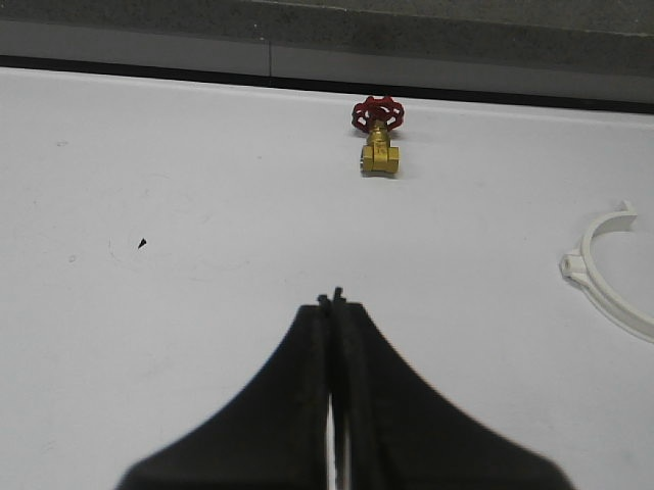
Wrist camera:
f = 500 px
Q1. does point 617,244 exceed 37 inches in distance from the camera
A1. Nope

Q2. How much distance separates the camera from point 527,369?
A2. 13.9 inches

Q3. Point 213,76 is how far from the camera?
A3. 21.9 inches

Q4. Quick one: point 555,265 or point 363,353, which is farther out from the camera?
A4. Point 555,265

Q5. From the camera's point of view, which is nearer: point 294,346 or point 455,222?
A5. Point 294,346

